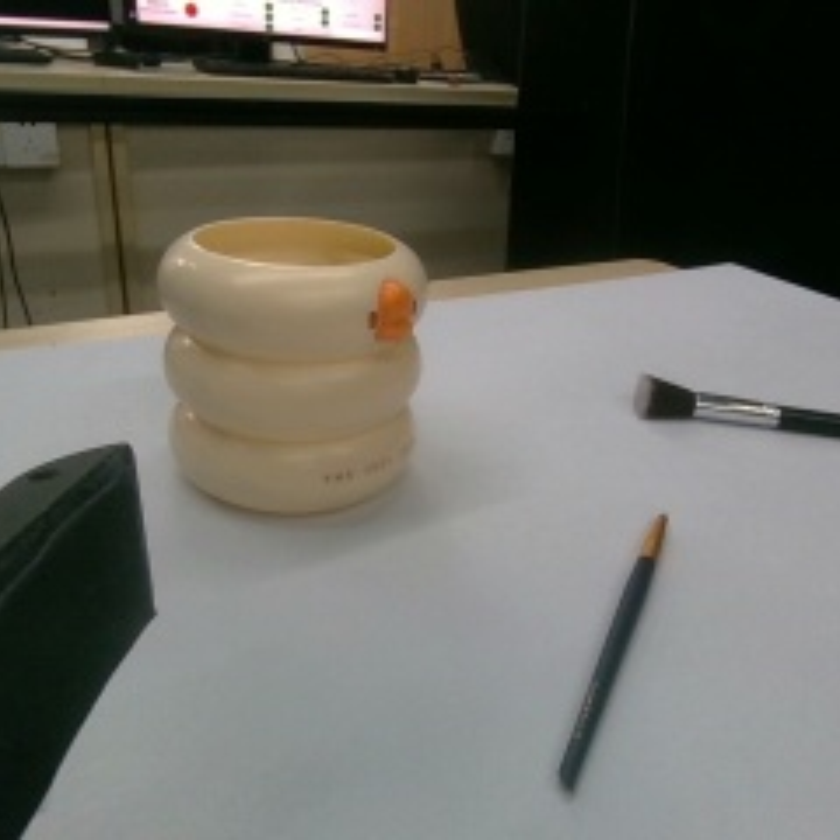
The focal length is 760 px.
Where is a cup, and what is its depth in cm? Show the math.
Location: (292, 365)
Endpoints: (166, 365), (418, 365)
Apparent span = 418 - 166 = 252 px
Real span: about 9.5 cm
Depth = focal length * real span / apparent span = 760 * 9.5 / 252 = 28.7 cm
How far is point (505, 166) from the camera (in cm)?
198.1
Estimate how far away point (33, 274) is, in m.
1.39
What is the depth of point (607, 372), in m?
0.46
